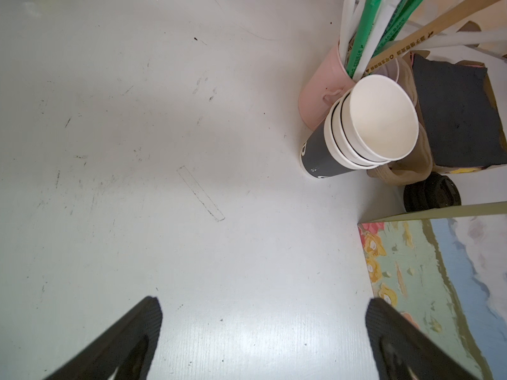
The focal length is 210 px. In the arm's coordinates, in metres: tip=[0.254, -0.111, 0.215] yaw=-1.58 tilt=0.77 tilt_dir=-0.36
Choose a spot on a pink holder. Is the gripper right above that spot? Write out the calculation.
Pink holder: at (329, 83)
Going straight down, the gripper lands at: (216, 267)
Gap right in the picture ≈ 0.125 m
Gap up in the picture ≈ 0.220 m
Picture right, in the arm's axes = (cos(yaw), sin(yaw)) = (cos(-1.58), sin(-1.58)) = (-0.009, -1.000)
Picture up, in the arm's axes = (-sin(yaw), cos(yaw)) = (1.000, -0.009)
Move = gap right × picture right + gap up × picture up = 0.125 × (-0.009, -1.000) + 0.220 × (1.000, -0.009) = (0.219, -0.127) m
Target = tip + move = (0.254, -0.111) + (0.219, -0.127) = (0.473, -0.238) m
Length of the move = √(0.219² + (-0.127)²) = 0.253 m
Lined up (within 0.02 m)? 0.253 ≥ 0.02, so no
